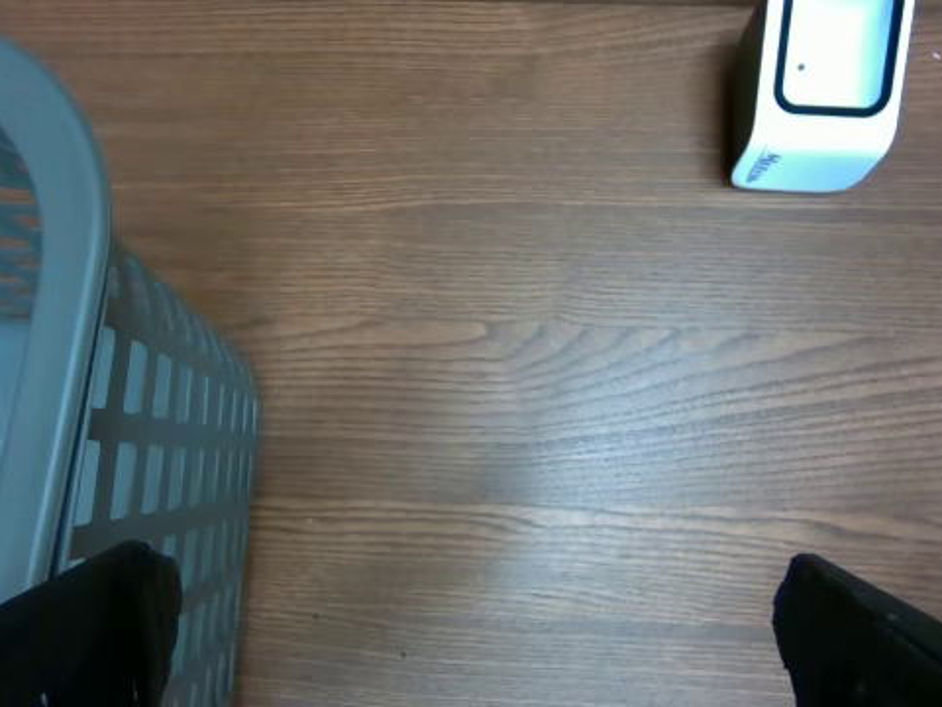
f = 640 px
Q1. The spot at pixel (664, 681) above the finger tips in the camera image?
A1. no

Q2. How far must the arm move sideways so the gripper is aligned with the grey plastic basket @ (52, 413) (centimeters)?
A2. 10.0 centimeters left

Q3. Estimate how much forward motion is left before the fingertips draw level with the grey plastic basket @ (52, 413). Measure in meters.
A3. 0.059 meters

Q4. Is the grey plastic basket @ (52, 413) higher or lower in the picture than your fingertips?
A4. higher

